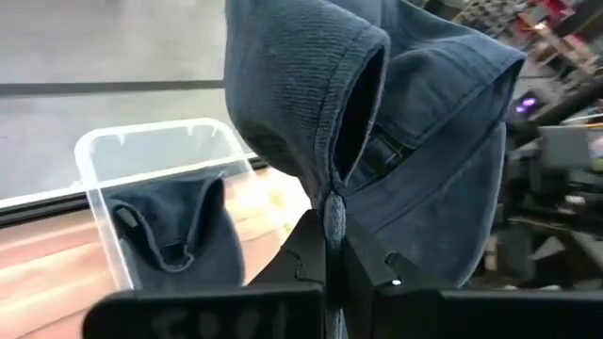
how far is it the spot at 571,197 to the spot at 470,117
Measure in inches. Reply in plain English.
The distance is about 6.8 inches.
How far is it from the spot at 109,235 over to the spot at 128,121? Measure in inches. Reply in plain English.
Close to 57.0 inches.
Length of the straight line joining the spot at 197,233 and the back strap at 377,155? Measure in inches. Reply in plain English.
It's about 13.9 inches.
